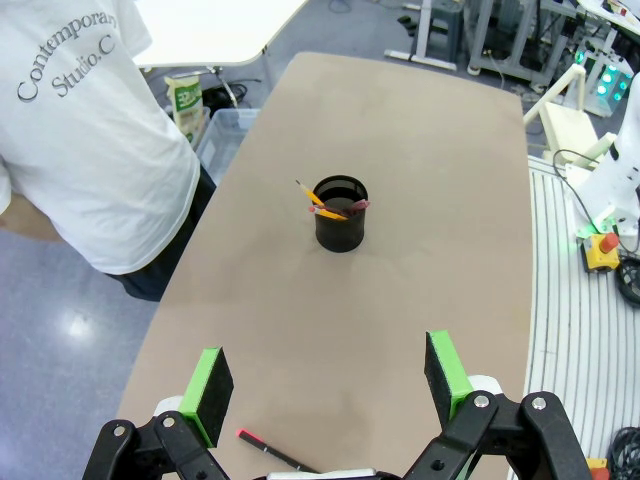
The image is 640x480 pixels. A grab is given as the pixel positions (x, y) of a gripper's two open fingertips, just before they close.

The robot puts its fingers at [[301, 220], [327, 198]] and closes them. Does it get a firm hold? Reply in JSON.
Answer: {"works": true}

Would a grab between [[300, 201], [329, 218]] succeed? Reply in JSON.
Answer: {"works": false, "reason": "finger_hits_object"}

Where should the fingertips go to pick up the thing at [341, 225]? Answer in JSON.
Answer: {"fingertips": [[313, 223], [372, 217]]}

